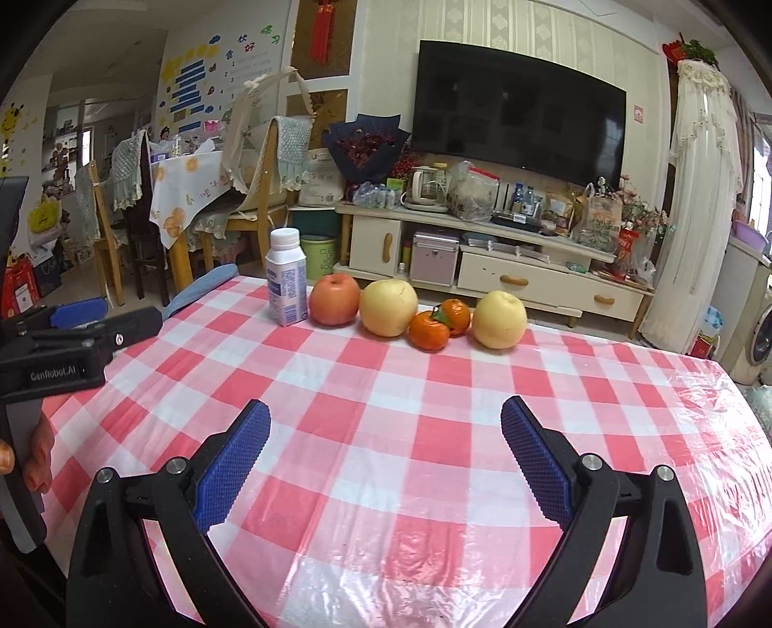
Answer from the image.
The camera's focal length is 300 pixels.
Prompt: Can I get the width of the red apple seen at (333,302), in centimetres? Digits only.
Response: 7.1

Prompt: How far would I have to move to get from the red apple seen at (333,302) to the white milk bottle seen at (285,260) in a straight line, in centimetres? Digits only.
Response: 8.7

Prompt: Tell me how far into the scene the red apple seen at (333,302) sits, measured from the camera. Use centimetres. Digits only.
Response: 40.4

